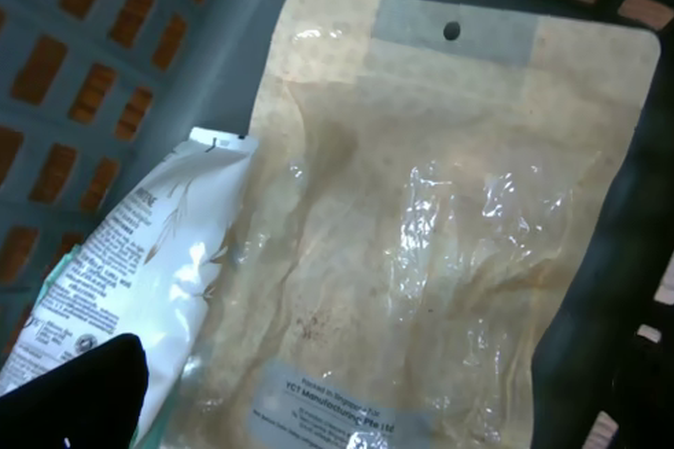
What lateral offset do the fingertips have to make up to be aligned with the packet located at [132, 284]?
[a] left: 9.4 cm [b] right: 9.4 cm
-> a
Along the gripper's axis, how far is the packet located at [132, 284] ahead of the jaws?
[a] 10.9 cm [b] 7.1 cm
-> b
